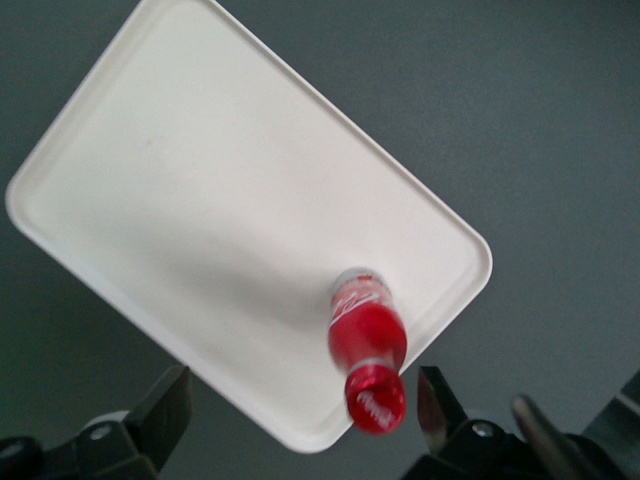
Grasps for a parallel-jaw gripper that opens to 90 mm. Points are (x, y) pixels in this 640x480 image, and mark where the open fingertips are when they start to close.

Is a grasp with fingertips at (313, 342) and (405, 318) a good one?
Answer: No

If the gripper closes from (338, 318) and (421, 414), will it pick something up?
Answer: Yes

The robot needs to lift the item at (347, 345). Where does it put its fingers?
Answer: [[320, 372], [413, 351]]

